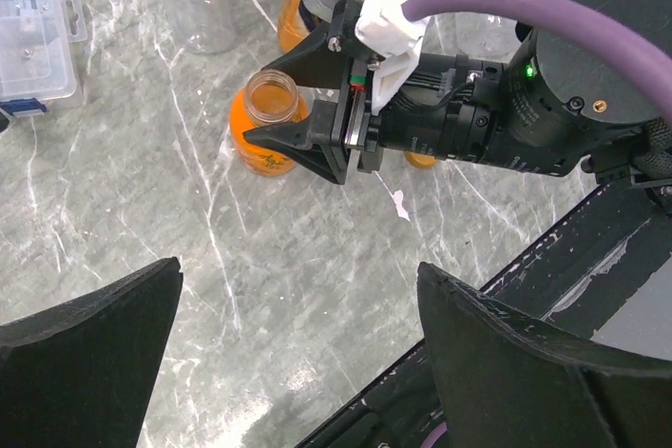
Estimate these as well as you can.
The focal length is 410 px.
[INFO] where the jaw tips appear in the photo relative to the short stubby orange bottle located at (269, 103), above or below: Below
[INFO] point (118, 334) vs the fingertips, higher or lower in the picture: Lower
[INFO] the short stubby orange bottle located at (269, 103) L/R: Left
